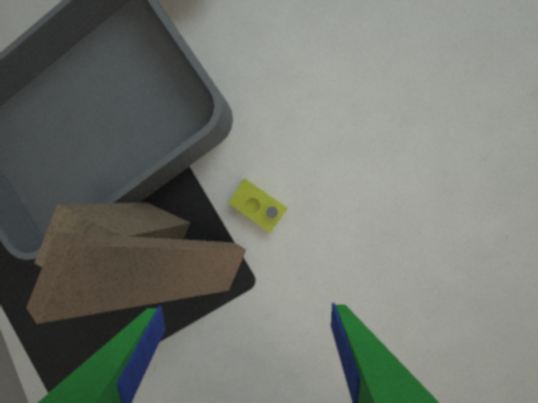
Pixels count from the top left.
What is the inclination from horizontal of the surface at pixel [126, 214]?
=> 90°.
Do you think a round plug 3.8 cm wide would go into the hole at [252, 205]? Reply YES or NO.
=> NO.
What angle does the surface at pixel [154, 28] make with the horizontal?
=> 0°.
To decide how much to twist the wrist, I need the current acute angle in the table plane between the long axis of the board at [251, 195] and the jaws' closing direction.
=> 36°.
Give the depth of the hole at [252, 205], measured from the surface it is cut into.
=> 0.7 cm.
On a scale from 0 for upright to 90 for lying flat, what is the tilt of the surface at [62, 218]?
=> 90°.
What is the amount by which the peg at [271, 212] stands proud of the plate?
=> 0.8 cm.
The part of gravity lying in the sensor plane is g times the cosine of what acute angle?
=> 83°.
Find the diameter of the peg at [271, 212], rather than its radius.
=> 1.4 cm.
